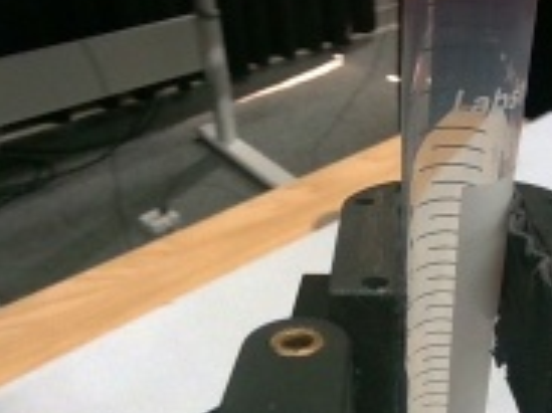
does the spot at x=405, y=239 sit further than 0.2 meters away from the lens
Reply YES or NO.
NO.
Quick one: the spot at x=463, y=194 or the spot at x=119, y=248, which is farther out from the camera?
The spot at x=119, y=248.
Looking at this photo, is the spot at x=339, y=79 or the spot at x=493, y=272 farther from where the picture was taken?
The spot at x=339, y=79.
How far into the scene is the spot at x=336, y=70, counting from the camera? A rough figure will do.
~2.4 meters.
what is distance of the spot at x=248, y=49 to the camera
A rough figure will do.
~2.4 meters.
